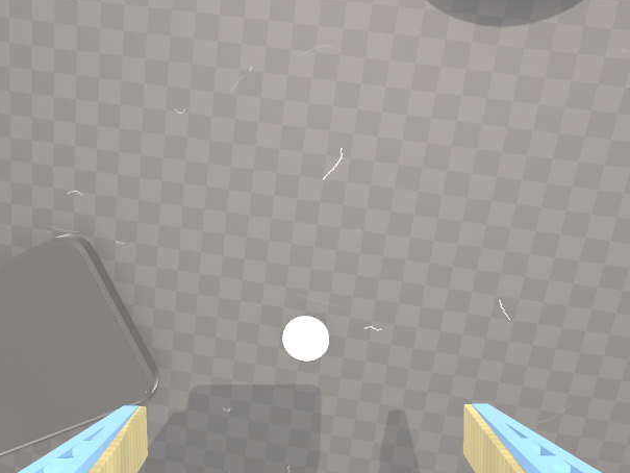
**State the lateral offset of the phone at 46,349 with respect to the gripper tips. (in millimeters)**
Left by 105 mm.

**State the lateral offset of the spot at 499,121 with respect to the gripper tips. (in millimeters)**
Right by 68 mm.

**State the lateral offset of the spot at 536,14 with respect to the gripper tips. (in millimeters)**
Right by 78 mm.

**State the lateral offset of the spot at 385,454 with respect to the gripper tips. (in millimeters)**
Right by 34 mm.

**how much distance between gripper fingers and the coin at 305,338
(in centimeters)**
6.5 cm.

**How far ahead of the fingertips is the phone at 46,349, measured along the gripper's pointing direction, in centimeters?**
6.8 cm.

